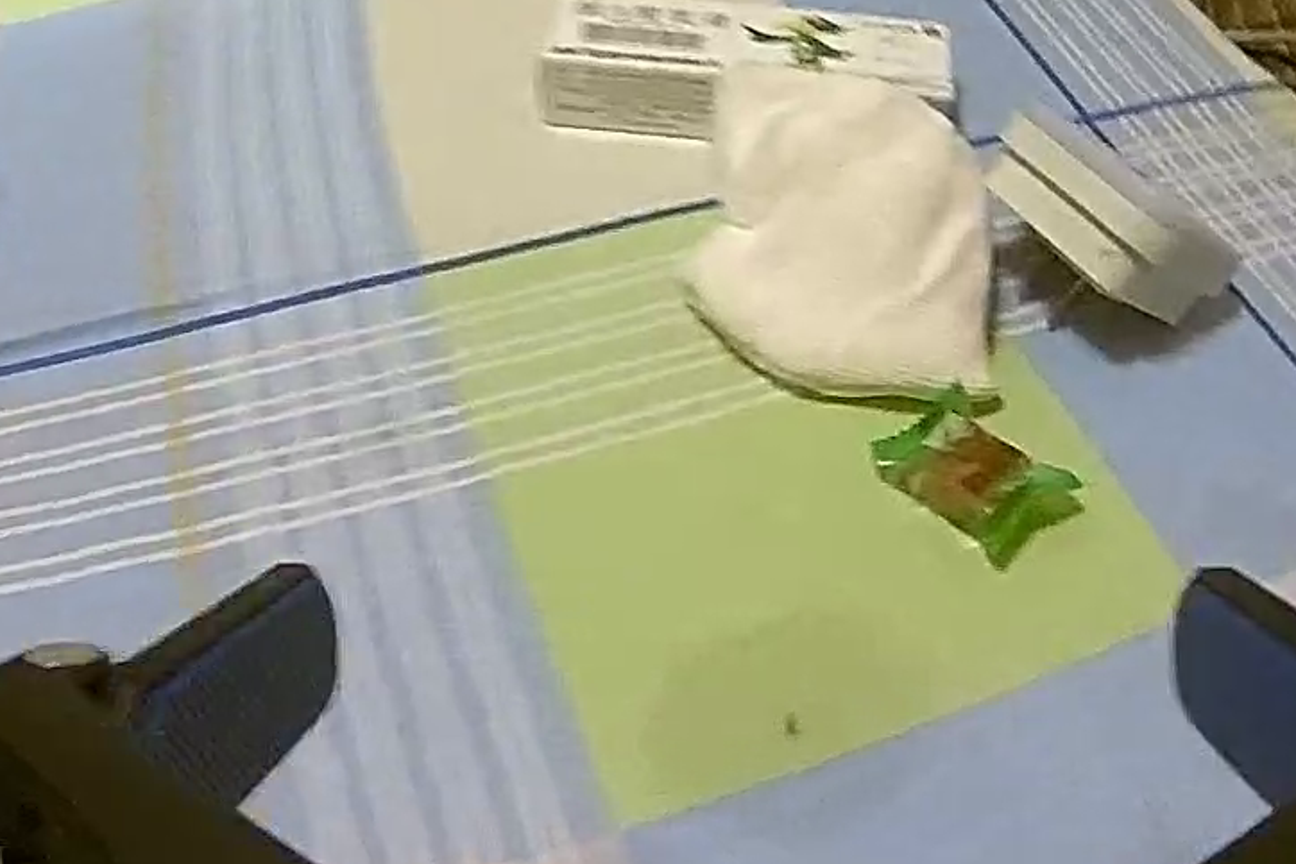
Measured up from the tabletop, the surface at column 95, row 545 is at 0.0 cm.
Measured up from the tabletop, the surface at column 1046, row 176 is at 4.3 cm.
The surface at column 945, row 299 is 2.4 cm above the tabletop.
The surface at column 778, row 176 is 3.5 cm above the tabletop.
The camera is 26.7 cm above the tabletop.
